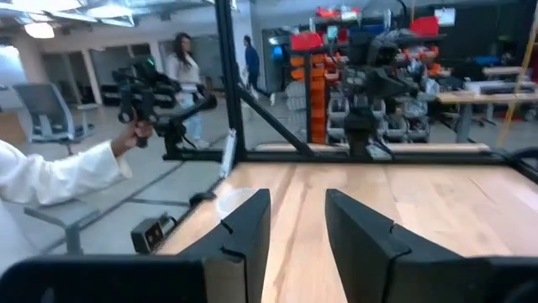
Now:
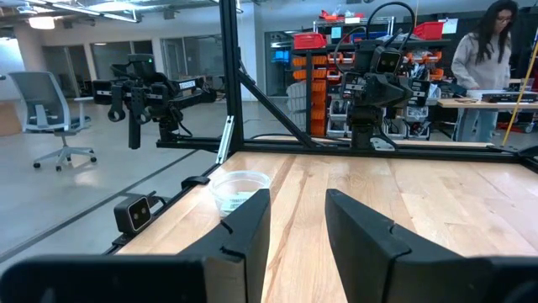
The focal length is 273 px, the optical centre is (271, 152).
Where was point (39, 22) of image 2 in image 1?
[38, 30]
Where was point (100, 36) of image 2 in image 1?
[98, 41]
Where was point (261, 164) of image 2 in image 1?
[264, 176]
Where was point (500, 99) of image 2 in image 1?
[498, 91]
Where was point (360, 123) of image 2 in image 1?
[355, 132]
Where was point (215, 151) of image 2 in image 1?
[218, 162]
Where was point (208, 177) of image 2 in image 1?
[214, 192]
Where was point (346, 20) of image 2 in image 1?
[343, 16]
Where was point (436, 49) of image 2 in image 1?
[432, 43]
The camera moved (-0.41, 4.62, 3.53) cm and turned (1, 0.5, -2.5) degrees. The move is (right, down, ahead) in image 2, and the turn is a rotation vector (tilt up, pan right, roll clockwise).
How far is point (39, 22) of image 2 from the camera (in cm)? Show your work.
Same point in image 1: (38, 30)
Lens distortion: small
Without the rotation = (38, 30) rotated by (-1, -0.5, 2.5) degrees = (41, 25)
Disparity in y = 25 - 22 = 3 px, too small to triangulate
Depth by eye ≈ 494.1 cm
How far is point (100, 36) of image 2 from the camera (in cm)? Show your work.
Same point in image 1: (98, 41)
Lens distortion: small
Without the rotation = (98, 41) rotated by (-1, -0.5, 2.5) degrees = (101, 38)
Disparity in y = 38 - 36 = 2 px, too small to triangulate
Depth by eye ≈ 523.5 cm
